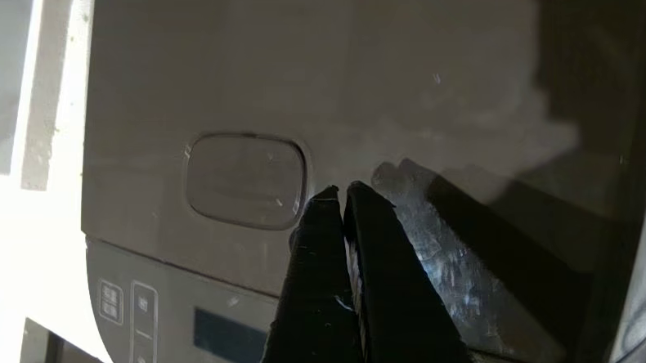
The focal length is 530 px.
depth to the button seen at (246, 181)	19.0 centimeters
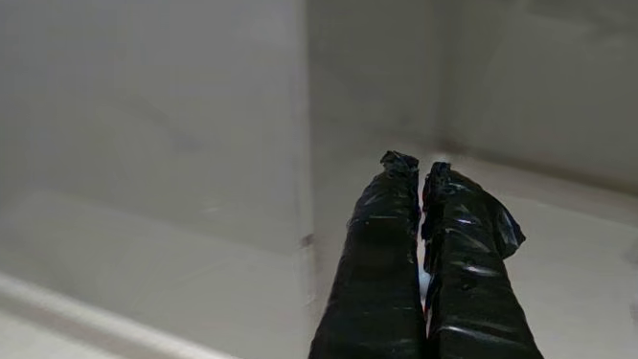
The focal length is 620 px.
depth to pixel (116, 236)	51.6 centimeters
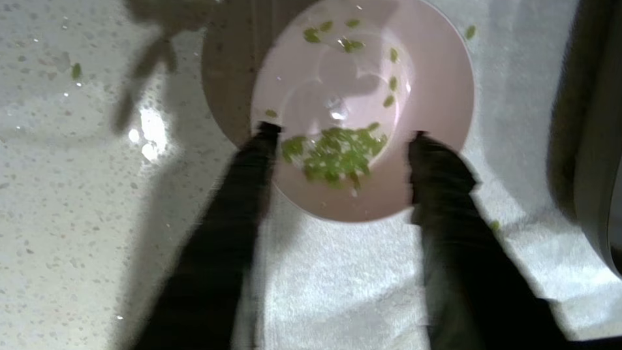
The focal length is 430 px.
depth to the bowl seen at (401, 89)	26.3 centimeters
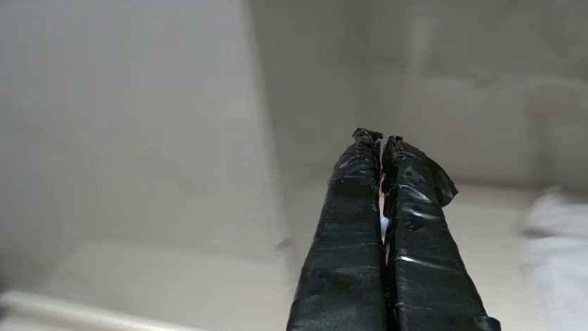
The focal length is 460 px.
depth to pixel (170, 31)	35.6 centimeters
